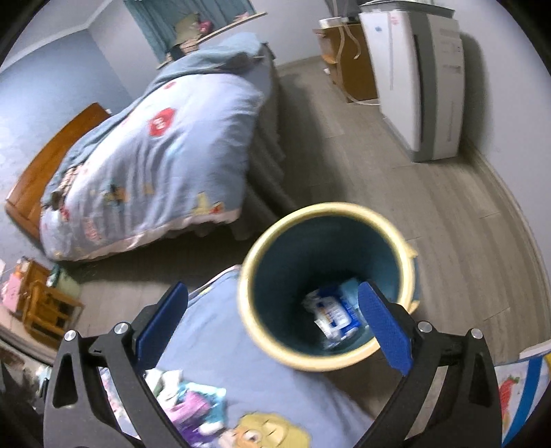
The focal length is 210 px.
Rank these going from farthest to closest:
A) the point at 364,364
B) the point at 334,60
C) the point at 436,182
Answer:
the point at 334,60
the point at 436,182
the point at 364,364

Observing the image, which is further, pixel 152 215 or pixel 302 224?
pixel 152 215

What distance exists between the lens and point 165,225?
469 millimetres

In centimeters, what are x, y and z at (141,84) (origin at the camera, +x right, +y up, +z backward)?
(-197.6, 212.2, -220.0)

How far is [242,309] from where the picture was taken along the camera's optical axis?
301 millimetres

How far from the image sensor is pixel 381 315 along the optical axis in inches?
3.15

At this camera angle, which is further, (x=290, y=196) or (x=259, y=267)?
(x=290, y=196)

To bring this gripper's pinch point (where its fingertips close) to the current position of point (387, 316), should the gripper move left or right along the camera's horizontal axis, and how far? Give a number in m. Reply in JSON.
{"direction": "right", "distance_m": 0.048}

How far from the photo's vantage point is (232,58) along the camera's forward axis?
42.2 cm

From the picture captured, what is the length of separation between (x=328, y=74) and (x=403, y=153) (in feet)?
4.576

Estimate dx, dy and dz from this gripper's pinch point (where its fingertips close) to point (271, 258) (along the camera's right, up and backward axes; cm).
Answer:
(-0.3, -2.2, -24.8)

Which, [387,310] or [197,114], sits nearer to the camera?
[387,310]

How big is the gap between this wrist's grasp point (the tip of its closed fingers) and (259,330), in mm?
184

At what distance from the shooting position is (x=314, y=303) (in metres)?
0.482

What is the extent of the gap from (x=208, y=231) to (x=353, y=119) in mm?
916

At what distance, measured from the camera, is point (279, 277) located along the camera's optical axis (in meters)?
0.407

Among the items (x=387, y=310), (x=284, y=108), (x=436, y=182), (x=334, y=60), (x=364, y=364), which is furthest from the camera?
(x=284, y=108)

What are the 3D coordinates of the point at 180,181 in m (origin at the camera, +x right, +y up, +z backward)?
(-0.168, 0.082, -0.355)

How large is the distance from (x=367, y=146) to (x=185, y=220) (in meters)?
0.782

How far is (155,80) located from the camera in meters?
0.510

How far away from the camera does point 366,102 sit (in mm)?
1018

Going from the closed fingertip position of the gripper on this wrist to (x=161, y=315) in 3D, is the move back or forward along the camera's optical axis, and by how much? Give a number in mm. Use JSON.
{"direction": "back", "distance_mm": 52}

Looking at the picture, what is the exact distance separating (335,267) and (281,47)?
2.874m

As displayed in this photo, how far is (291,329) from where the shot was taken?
41.1 centimetres

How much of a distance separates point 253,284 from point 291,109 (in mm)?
1294

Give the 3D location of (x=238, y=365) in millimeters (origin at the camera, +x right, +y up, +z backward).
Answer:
(-54, -218, -276)

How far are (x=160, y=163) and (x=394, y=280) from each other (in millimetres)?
497
